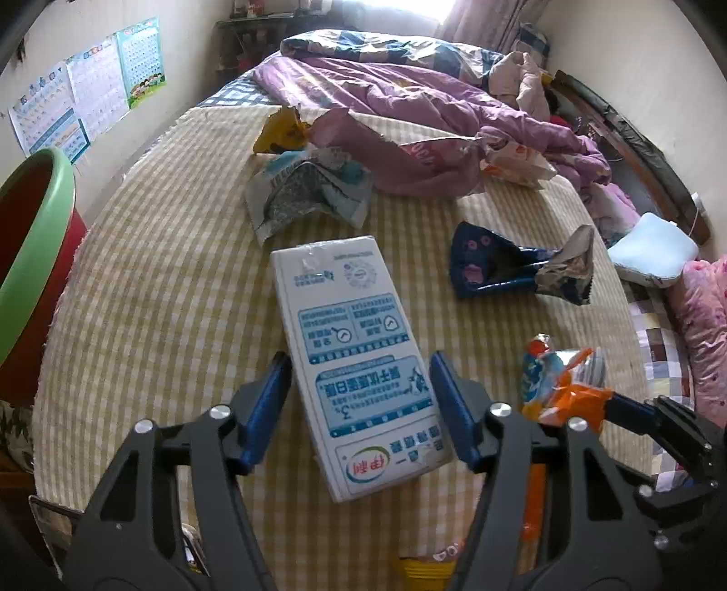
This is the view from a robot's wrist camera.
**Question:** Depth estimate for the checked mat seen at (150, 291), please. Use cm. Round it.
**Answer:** 13 centimeters

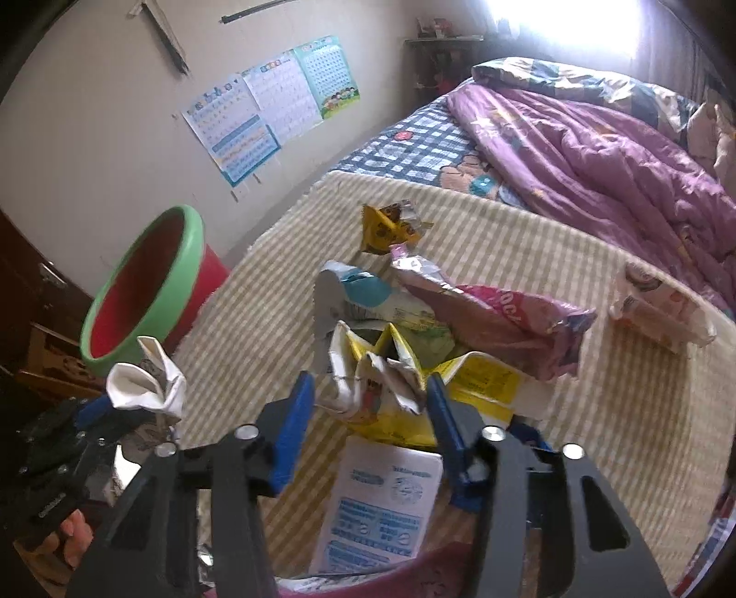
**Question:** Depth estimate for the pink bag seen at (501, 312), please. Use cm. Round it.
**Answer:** 15 centimeters

